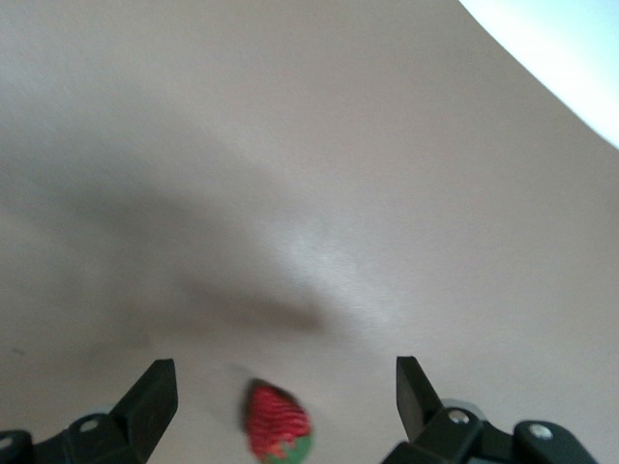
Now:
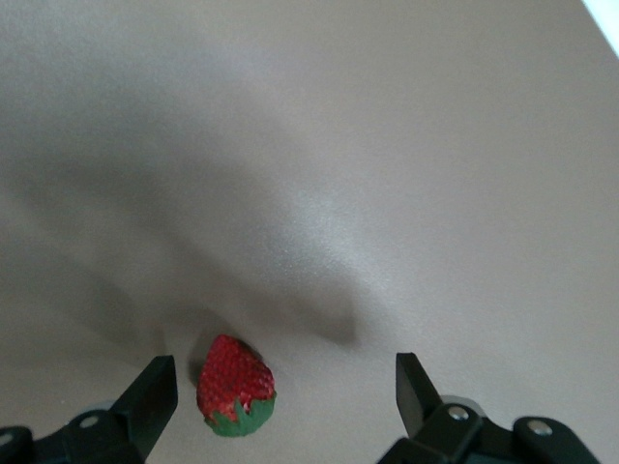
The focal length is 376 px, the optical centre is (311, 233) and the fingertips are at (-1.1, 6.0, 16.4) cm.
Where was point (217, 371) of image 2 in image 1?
[261, 419]
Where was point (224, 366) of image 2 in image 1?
[267, 414]
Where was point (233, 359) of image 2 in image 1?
[274, 406]
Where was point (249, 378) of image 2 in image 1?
[289, 420]
